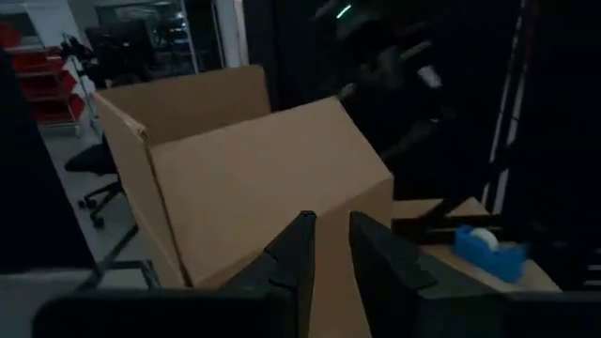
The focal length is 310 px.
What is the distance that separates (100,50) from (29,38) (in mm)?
1545

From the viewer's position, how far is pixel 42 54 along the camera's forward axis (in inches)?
119.11

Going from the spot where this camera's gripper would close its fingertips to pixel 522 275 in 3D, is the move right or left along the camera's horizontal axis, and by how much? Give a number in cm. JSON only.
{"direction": "right", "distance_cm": 39.8}

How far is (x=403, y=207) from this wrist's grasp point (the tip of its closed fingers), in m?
0.72

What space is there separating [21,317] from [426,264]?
6.762 feet

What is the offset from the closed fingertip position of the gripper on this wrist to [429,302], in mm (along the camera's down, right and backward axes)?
(4, 12, 57)

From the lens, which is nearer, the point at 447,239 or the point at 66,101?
the point at 447,239

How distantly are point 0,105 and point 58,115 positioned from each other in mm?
2399

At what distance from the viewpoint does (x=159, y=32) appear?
3.55 meters

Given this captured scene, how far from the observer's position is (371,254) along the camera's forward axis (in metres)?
0.08

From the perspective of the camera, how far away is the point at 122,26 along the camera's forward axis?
105.32 inches

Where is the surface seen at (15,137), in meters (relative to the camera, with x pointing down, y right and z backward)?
(-0.146, -1.214, -1.270)

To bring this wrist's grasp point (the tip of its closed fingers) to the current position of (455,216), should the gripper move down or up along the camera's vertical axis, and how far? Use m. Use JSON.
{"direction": "down", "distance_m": 0.086}

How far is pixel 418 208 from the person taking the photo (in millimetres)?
775

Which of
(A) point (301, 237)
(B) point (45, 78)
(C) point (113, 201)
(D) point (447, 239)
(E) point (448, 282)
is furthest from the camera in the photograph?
(B) point (45, 78)

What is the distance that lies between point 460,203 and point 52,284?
6.603 ft

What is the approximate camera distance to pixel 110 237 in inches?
76.77

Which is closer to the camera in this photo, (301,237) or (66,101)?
(301,237)

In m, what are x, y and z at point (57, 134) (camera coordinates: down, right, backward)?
(-0.398, -2.612, -3.203)

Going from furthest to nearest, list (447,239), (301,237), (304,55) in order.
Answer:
(304,55) → (447,239) → (301,237)

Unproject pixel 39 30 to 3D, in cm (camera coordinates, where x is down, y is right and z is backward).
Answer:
(-150.5, -279.4, -319.8)

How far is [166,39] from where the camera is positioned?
11.775 feet

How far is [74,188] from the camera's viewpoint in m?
2.37

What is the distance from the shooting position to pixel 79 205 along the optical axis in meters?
2.21

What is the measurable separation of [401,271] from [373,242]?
0.01 metres

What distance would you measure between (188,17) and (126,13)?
68.9 cm
